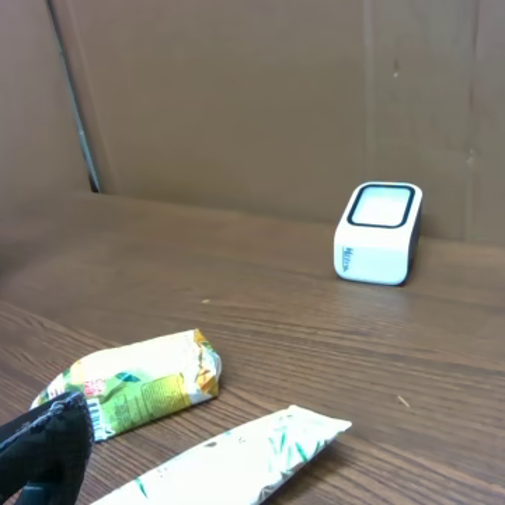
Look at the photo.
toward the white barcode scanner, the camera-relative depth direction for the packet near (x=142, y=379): farther
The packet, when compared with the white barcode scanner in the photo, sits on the left.
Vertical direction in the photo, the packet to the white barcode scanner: up.
